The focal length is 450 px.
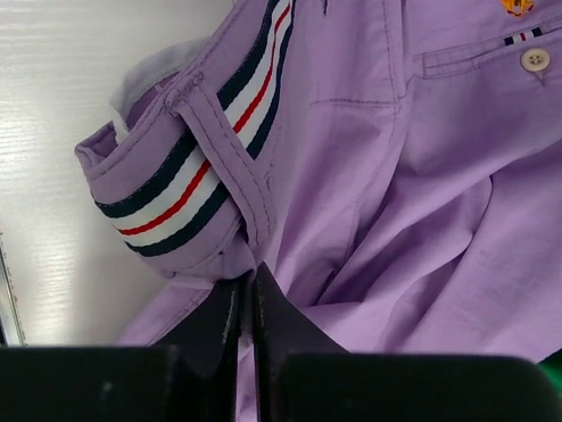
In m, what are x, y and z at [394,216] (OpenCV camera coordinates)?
(0.070, 0.004, 0.284)

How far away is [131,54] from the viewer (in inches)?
9.11

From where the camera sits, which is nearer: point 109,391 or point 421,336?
point 109,391

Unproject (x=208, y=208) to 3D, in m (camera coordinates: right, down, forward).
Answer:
(-0.022, -0.001, 0.136)

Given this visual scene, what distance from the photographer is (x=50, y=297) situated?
26.3 cm

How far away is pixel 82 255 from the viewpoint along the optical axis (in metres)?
0.260

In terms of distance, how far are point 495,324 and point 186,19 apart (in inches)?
10.57

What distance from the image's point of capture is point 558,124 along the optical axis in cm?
27.2

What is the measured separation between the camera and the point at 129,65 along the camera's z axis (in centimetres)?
23.3

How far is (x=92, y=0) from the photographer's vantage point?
216 millimetres

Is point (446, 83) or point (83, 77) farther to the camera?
point (446, 83)

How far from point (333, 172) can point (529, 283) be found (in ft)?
0.478

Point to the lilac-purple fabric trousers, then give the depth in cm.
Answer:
(436, 171), 28.5 cm

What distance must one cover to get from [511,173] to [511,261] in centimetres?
5.6

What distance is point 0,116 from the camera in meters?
0.219

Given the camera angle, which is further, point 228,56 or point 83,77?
point 83,77

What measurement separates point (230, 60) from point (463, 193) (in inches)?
7.85

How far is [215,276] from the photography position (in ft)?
0.455
